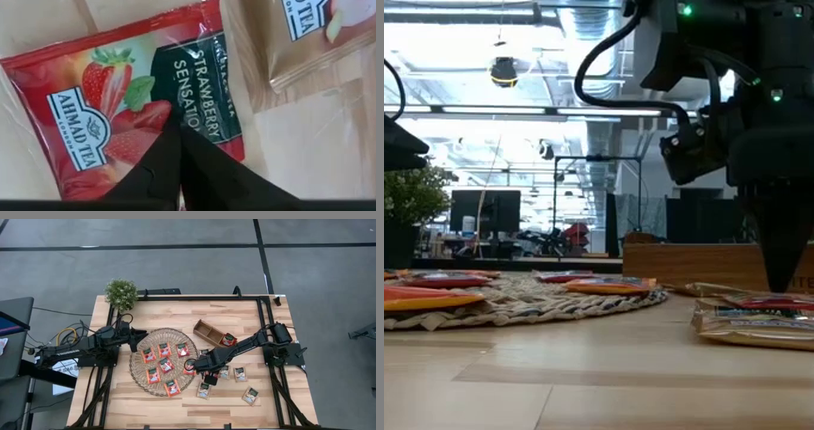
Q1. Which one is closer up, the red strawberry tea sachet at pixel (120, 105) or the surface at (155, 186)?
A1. The surface at (155, 186)

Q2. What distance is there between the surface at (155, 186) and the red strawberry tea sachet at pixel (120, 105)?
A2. 47 mm

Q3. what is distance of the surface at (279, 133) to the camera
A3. 127 mm

